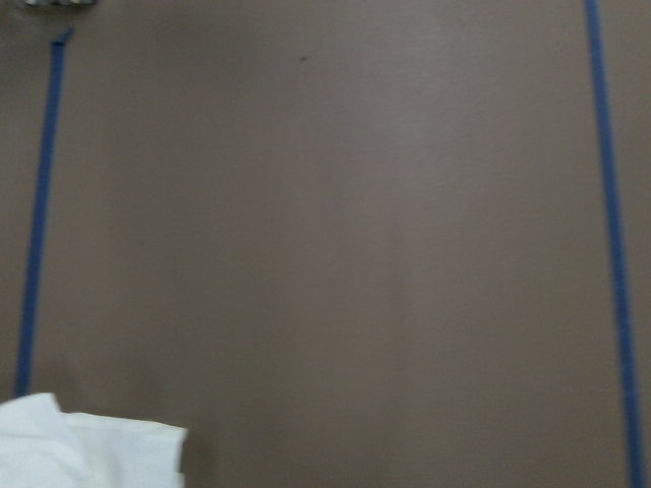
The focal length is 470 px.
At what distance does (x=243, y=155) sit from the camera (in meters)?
0.338

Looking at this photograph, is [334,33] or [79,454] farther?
[334,33]

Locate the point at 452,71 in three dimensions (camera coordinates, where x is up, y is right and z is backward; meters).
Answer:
(0.126, 0.093, -0.348)

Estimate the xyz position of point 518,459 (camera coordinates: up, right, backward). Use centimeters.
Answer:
(-13.7, 12.1, -29.6)

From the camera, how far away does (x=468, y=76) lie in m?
0.347

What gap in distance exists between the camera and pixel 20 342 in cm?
31.4

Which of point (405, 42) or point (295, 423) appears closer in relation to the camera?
point (295, 423)

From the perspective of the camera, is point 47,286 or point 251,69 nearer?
point 47,286

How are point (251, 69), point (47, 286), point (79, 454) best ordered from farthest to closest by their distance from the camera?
point (251, 69) → point (47, 286) → point (79, 454)

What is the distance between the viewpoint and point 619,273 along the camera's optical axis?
317 mm

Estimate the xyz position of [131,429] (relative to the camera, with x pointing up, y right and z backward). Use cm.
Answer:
(-11.9, -12.4, -29.9)

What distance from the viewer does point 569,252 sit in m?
0.320

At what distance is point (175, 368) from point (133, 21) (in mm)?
262

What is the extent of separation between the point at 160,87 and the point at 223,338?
0.625ft

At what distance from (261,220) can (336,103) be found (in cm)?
10.2

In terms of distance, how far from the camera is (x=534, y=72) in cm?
34.6

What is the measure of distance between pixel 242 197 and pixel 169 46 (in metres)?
0.134

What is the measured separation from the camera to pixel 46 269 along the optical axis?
0.324 metres

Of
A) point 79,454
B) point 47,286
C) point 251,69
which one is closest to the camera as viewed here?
point 79,454

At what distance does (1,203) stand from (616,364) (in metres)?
0.435

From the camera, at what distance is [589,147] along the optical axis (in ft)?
1.098

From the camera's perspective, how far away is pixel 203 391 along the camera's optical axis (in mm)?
305

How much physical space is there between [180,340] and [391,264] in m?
0.149
